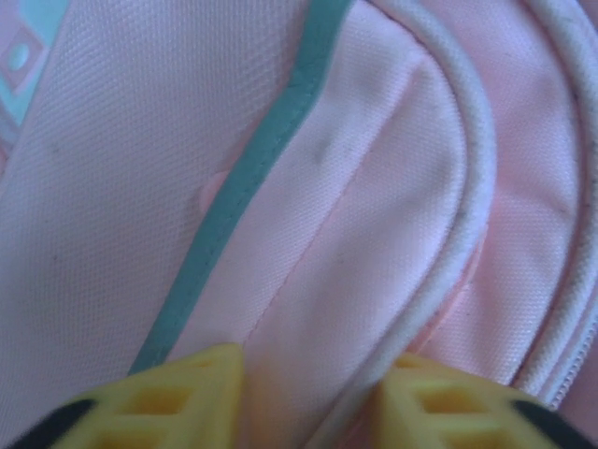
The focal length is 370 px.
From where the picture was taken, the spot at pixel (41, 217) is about 115 mm away.
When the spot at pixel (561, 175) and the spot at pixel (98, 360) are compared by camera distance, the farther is the spot at pixel (98, 360).
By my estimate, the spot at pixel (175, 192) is 106 mm from the camera.
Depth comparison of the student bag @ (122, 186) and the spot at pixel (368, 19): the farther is the student bag @ (122, 186).
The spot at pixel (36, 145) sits 117 mm from the camera.
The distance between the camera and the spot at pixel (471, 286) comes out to 87 mm.
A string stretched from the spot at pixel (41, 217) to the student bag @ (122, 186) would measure 31 mm.
